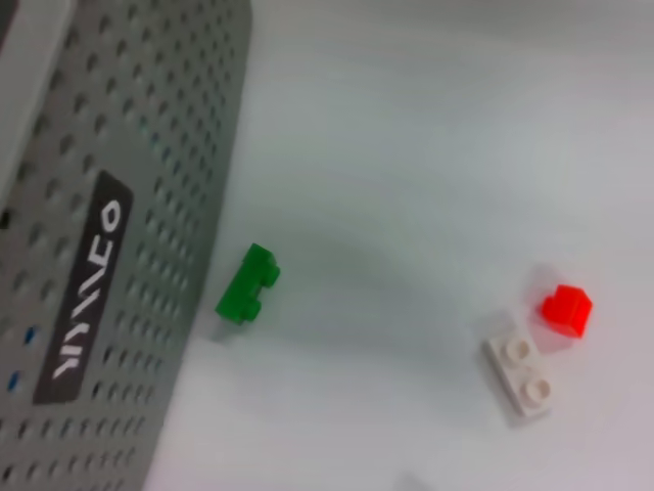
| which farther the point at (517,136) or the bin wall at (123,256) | the point at (517,136) |
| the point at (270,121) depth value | 0.282 metres |
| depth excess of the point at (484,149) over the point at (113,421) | 0.080 metres |
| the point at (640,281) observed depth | 0.252 metres |
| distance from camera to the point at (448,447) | 0.242 metres |
